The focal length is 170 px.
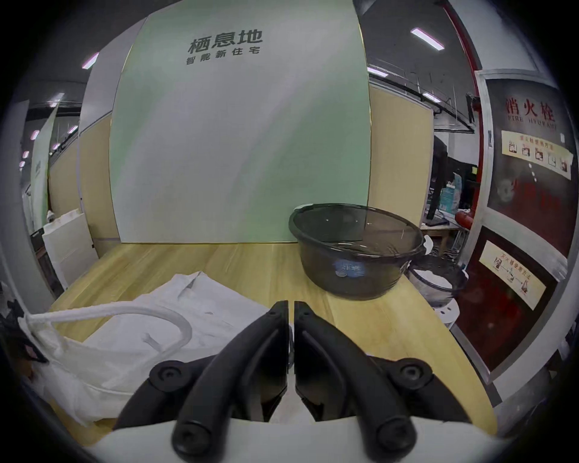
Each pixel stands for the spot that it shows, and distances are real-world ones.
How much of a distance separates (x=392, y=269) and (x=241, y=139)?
0.576m

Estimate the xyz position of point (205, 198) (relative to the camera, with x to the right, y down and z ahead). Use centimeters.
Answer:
(-30.3, -12.0, 56.5)

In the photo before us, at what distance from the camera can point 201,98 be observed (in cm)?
43.7

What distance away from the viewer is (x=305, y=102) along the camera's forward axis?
480 millimetres

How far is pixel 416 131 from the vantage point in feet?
1.829

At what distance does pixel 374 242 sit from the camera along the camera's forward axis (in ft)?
1.823

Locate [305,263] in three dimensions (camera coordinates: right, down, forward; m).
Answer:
(0.041, 0.085, 0.449)

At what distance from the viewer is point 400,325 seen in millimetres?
284

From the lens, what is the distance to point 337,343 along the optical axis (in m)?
0.060

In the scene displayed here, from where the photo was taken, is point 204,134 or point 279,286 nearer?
point 279,286

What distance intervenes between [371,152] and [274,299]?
1.953ft

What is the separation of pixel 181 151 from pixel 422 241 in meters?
0.782

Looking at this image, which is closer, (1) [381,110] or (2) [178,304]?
(2) [178,304]

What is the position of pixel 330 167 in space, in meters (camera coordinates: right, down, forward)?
(0.143, -0.226, 0.564)

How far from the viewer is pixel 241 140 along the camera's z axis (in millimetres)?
511

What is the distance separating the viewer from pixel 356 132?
525 millimetres

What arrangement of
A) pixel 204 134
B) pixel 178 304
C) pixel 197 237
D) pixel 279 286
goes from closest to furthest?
pixel 178 304 → pixel 279 286 → pixel 204 134 → pixel 197 237

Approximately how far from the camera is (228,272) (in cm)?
46.9

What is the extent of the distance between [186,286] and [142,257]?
13.19 inches

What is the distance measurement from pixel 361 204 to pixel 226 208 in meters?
0.506

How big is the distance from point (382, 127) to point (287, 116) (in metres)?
0.381

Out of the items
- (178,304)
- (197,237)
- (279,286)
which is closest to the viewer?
(178,304)

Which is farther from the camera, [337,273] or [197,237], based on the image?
[197,237]
